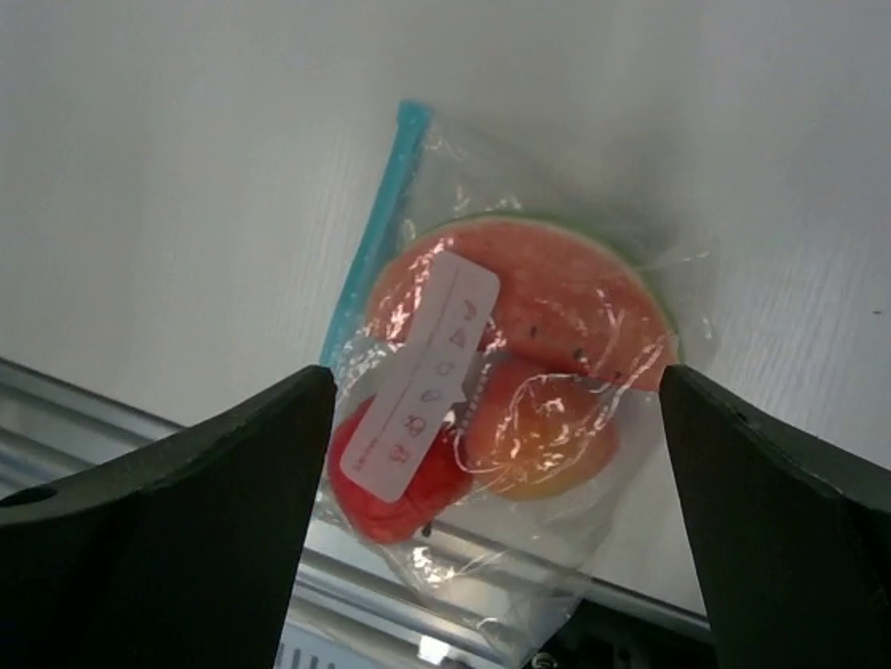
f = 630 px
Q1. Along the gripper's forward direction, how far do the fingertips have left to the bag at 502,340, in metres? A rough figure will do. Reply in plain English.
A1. The remaining forward travel before the fingers are even with the bag at 502,340 is 0.08 metres.

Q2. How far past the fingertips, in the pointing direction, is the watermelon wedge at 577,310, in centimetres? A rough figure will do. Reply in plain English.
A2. The forward offset of the watermelon wedge at 577,310 from the gripper's fingertips along the gripper's axis is 8 centimetres.

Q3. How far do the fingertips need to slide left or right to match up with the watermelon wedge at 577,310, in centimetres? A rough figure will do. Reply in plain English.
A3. The left/right displacement of the watermelon wedge at 577,310 relative to the tool tip is 3 centimetres right.

